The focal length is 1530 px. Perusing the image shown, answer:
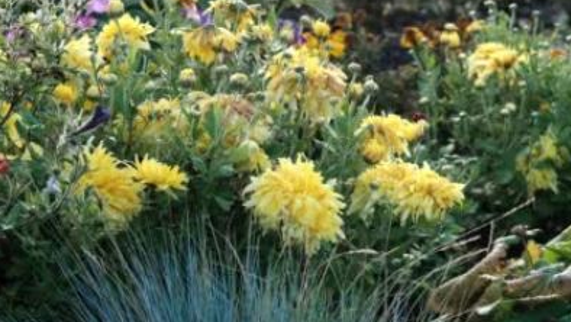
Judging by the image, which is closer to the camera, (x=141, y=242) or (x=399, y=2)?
(x=141, y=242)

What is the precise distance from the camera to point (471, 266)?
462 centimetres

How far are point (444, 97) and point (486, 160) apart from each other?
64 centimetres

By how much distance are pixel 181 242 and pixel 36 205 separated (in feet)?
1.41

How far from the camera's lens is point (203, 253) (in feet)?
11.4

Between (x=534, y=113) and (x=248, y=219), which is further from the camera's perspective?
(x=534, y=113)

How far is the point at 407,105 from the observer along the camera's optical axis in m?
6.45

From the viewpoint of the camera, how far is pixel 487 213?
5.27 m

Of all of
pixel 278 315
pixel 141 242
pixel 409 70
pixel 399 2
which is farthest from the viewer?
pixel 399 2

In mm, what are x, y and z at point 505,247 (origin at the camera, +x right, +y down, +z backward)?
(600, 235, -4168)

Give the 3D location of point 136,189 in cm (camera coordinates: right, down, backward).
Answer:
(-35, 7, -361)

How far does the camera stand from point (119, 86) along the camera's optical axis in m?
3.98

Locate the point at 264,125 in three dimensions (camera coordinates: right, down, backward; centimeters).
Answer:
(-6, -9, -402)

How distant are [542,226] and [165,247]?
202cm

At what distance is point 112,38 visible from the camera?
4.17 meters

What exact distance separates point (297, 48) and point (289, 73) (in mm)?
719

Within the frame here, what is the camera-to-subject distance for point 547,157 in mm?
5073

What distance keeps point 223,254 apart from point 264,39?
0.66 metres

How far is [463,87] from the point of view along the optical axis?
552cm

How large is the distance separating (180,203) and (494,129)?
1.78 meters

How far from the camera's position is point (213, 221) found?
3986 mm

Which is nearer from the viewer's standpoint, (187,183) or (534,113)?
(187,183)

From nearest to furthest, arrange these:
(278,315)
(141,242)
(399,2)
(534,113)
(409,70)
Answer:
(278,315)
(141,242)
(534,113)
(409,70)
(399,2)
